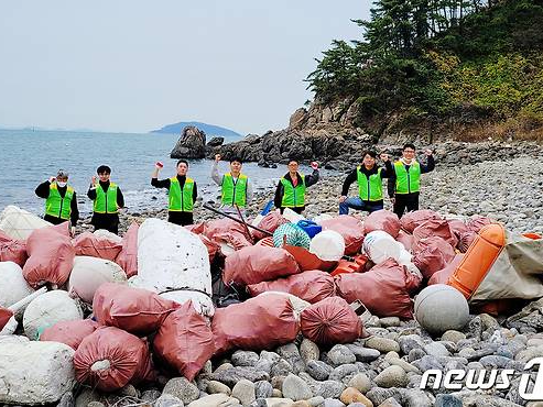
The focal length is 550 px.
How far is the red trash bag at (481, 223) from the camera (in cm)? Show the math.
Edges: (470, 229), (492, 218)
Physical size ≈ 30.6 cm
Apparent size = √((492 − 470)² + (229 − 218)²) = 25 px
Distance from the camera = focal length × physical size / apparent size = 550 × 30.6 / 25 = 673.2 cm
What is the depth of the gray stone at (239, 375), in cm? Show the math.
Edges: (213, 379), (263, 370)
Physical size ≈ 33.9 cm
Apparent size = √((263 − 213)² + (379 − 370)²) = 51 px
Distance from the camera = focal length × physical size / apparent size = 550 × 33.9 / 51 = 365.6 cm
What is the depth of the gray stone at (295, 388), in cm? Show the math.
Edges: (281, 391), (312, 391)
Physical size ≈ 18.6 cm
Apparent size = 312 − 281 = 31 px
Distance from the camera = focal length × physical size / apparent size = 550 × 18.6 / 31 = 330.0 cm
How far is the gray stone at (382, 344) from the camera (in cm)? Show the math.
Edges: (365, 339), (400, 349)
Physical size ≈ 26.9 cm
Apparent size = √((400 − 365)² + (349 − 339)²) = 36 px
Distance from the camera = focal length × physical size / apparent size = 550 × 26.9 / 36 = 411.0 cm
